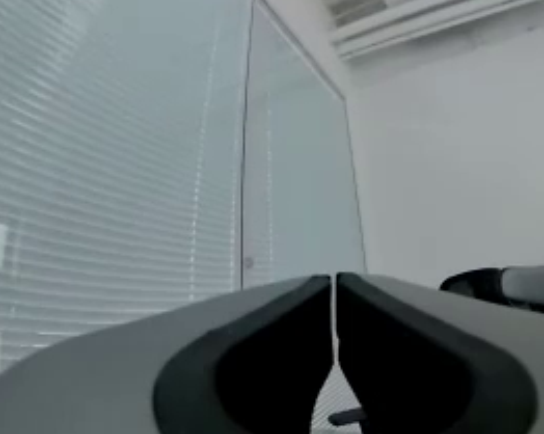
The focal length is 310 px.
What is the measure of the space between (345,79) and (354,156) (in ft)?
2.126

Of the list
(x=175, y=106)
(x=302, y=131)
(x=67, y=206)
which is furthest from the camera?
(x=302, y=131)

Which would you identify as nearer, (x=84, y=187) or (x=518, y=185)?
(x=84, y=187)

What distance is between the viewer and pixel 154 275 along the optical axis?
2.412 feet

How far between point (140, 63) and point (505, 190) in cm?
195.4

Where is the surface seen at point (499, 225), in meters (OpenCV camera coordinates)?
(1.307, 0.114, 1.559)

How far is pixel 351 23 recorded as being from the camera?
188.6 centimetres

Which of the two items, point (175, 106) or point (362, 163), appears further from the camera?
point (362, 163)

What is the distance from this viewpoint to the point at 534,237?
1.437 metres

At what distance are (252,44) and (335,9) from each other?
60.24 inches

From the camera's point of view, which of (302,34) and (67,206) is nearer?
(67,206)

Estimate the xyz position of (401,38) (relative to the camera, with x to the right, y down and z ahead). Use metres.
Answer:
(0.936, -1.296, 1.899)

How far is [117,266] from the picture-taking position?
664 mm

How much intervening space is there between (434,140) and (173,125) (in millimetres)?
1731

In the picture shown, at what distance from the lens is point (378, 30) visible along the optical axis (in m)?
1.888

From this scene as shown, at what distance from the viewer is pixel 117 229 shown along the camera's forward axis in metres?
0.673

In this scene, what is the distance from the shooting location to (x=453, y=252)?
5.508ft

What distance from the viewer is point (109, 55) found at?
0.658m

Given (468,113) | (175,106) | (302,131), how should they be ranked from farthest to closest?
(468,113) > (302,131) > (175,106)

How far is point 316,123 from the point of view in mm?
1599

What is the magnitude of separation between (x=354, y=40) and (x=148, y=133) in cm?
189.3

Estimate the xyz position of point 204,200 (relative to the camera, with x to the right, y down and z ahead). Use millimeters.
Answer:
(-189, -43, 893)

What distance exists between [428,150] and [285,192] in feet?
3.970
